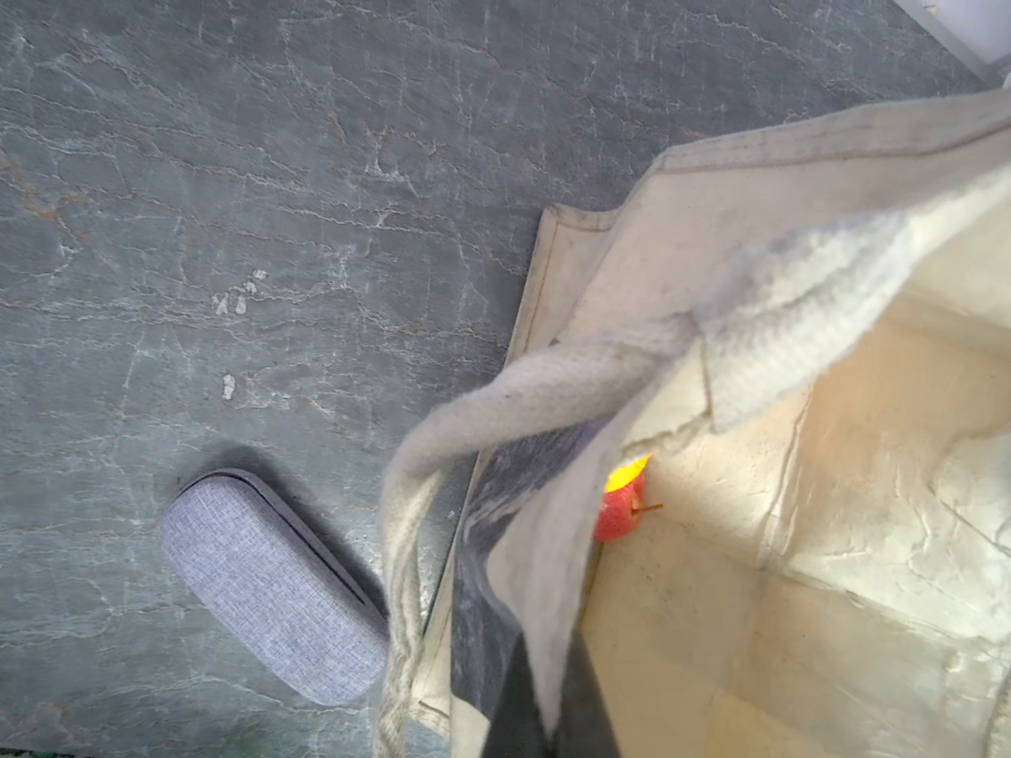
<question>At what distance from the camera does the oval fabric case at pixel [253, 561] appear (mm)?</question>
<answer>Approximately 267 millimetres</answer>
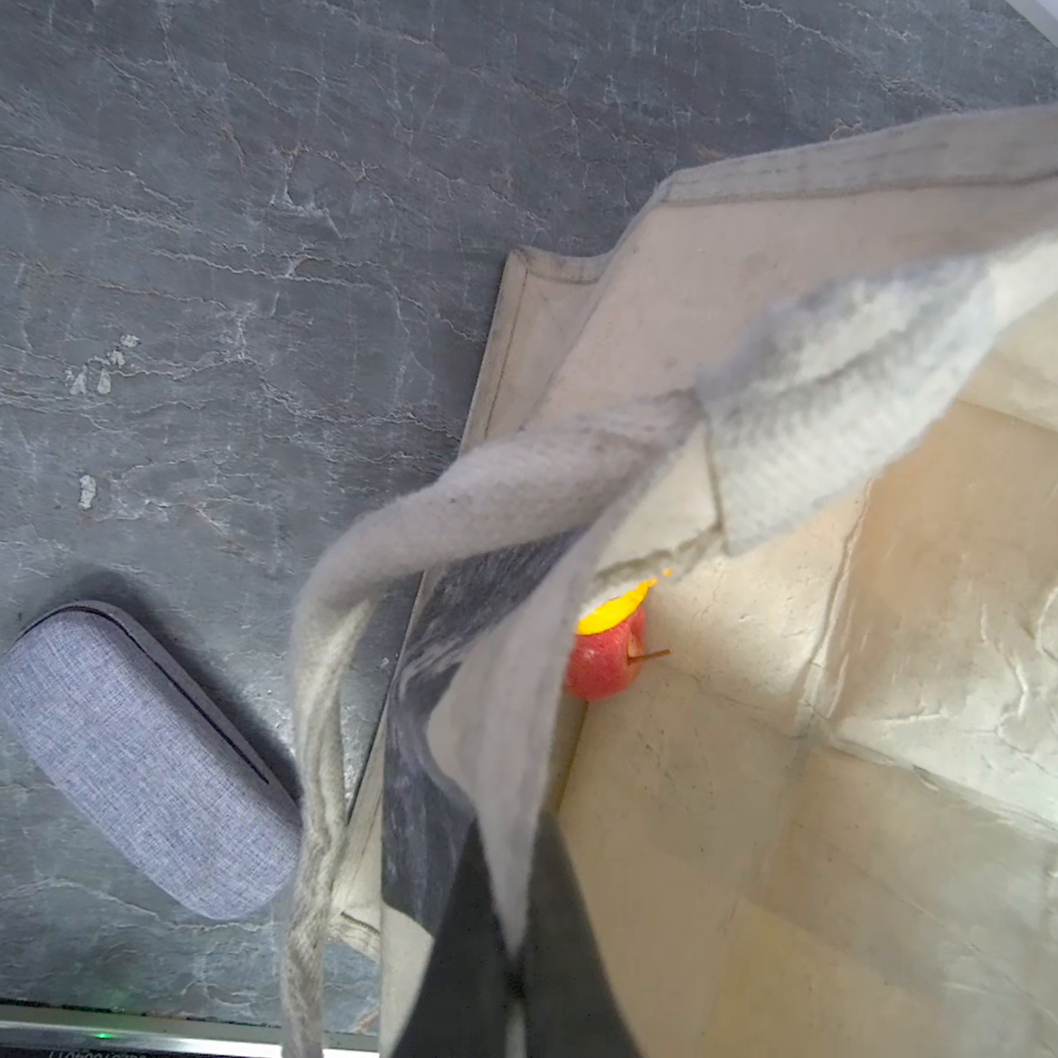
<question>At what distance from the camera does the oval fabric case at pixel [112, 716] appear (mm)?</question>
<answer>Approximately 265 millimetres</answer>
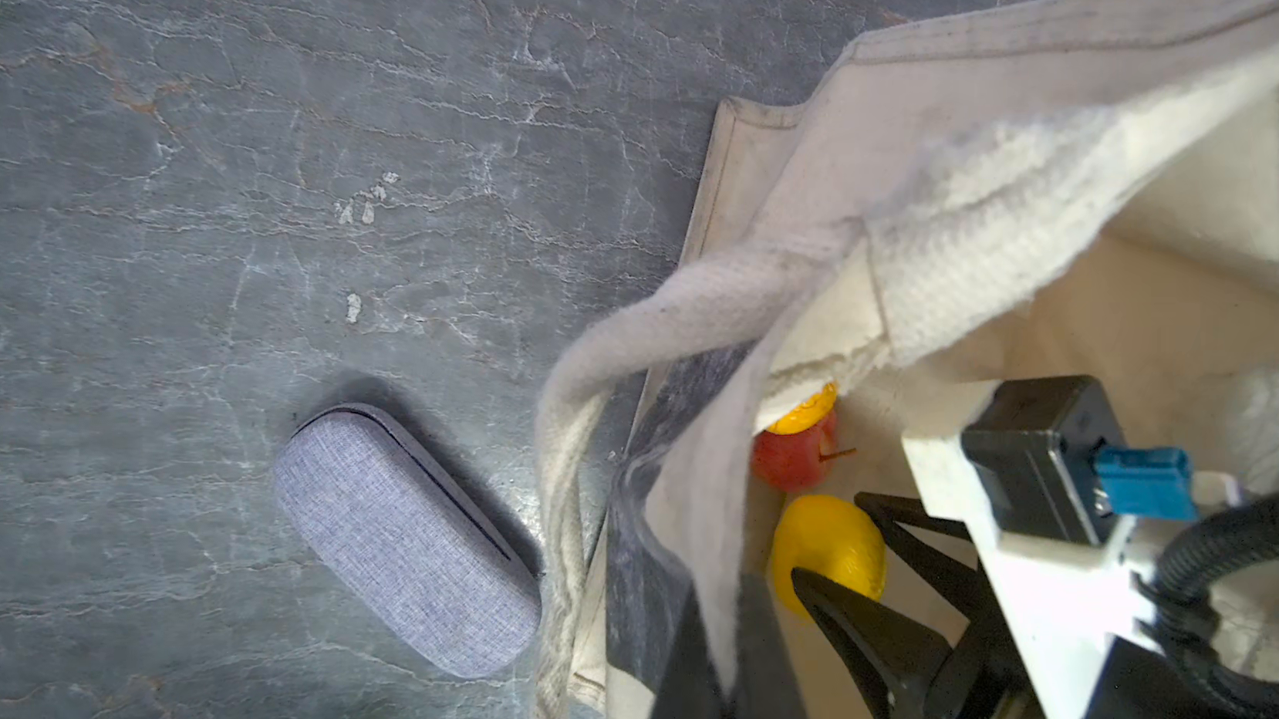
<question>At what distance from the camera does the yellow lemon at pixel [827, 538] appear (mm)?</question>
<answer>Approximately 243 millimetres</answer>
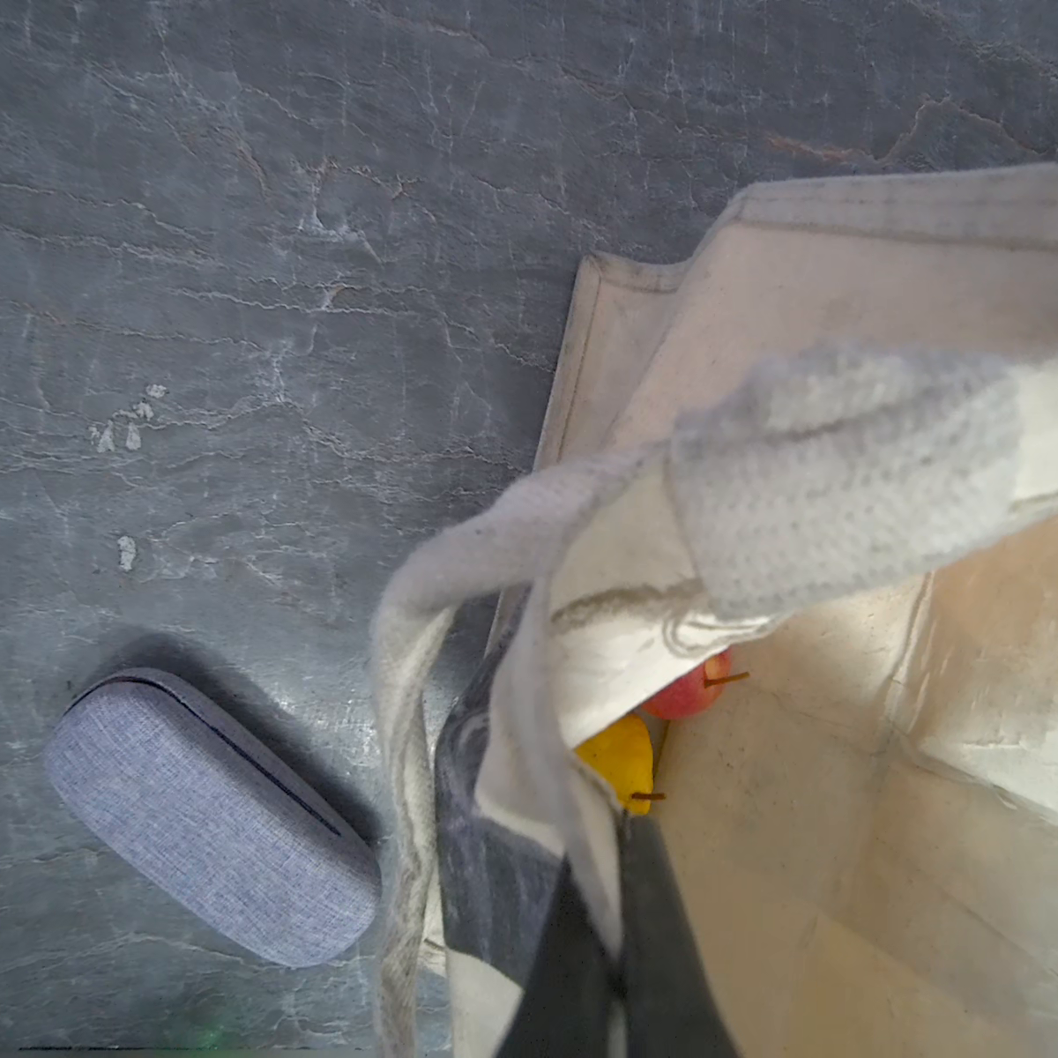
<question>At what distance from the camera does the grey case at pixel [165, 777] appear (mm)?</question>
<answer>Approximately 249 millimetres</answer>
